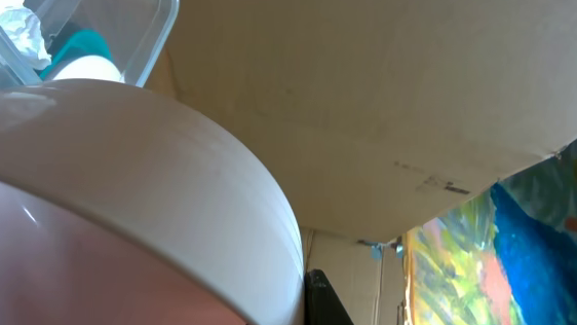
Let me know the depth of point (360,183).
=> 880 millimetres
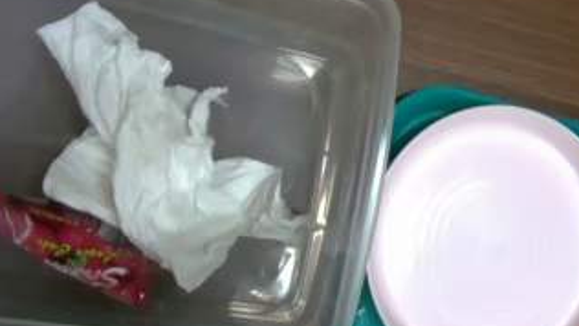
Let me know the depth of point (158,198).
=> 323 millimetres
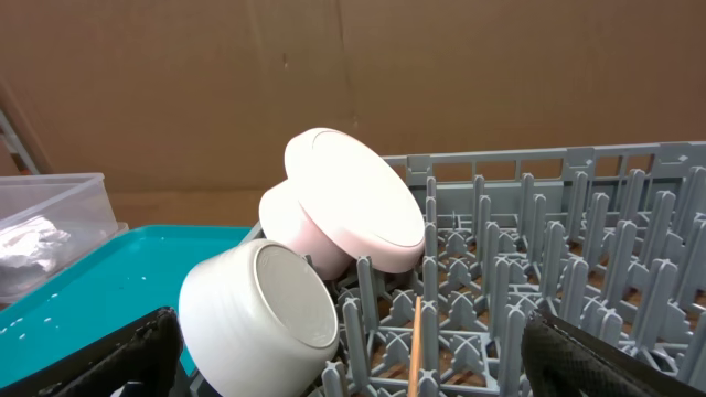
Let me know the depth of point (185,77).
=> 649 millimetres
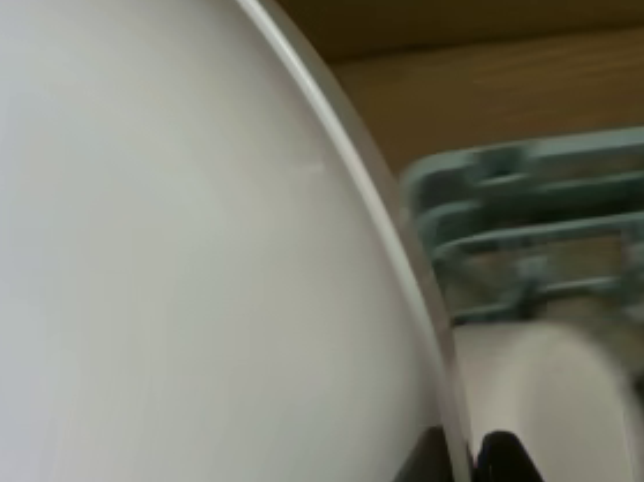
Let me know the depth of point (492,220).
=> 405 millimetres
